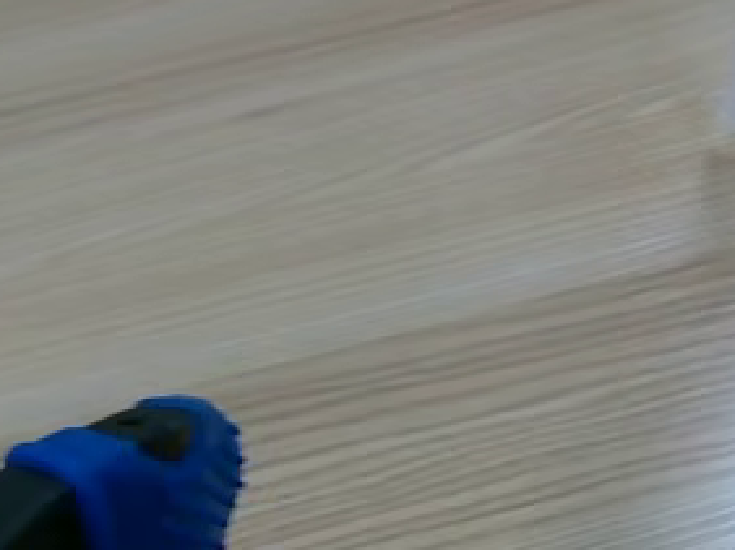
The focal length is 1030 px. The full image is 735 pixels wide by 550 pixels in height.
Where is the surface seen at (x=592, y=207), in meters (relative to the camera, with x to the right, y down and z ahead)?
(0.074, -0.022, 0.335)

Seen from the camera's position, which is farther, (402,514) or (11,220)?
(11,220)

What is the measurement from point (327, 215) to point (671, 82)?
13.6cm

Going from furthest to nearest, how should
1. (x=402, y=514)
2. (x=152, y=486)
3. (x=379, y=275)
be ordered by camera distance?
1. (x=379, y=275)
2. (x=402, y=514)
3. (x=152, y=486)

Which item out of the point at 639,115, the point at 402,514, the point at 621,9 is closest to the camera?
the point at 402,514

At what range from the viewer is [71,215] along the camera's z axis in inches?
15.13

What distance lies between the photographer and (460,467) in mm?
269

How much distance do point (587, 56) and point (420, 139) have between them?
7.6 centimetres

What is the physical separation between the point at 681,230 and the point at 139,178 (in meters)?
0.198

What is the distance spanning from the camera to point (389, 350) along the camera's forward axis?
305 millimetres

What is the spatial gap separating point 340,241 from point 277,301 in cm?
3.2

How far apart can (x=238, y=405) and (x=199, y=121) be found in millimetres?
152

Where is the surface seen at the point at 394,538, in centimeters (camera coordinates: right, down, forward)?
(0.7, 6.7, 25.7)

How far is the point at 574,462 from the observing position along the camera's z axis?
263mm

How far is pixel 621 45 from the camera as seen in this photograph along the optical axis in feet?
1.315

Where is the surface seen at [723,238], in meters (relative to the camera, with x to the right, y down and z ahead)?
(0.110, -0.011, 0.313)

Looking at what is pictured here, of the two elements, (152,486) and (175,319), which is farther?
(175,319)

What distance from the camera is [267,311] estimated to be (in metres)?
0.328

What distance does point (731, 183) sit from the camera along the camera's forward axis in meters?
0.330

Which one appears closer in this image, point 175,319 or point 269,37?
point 175,319

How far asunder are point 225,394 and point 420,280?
0.231 ft

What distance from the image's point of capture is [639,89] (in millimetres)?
377

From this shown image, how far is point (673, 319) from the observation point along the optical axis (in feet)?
0.962
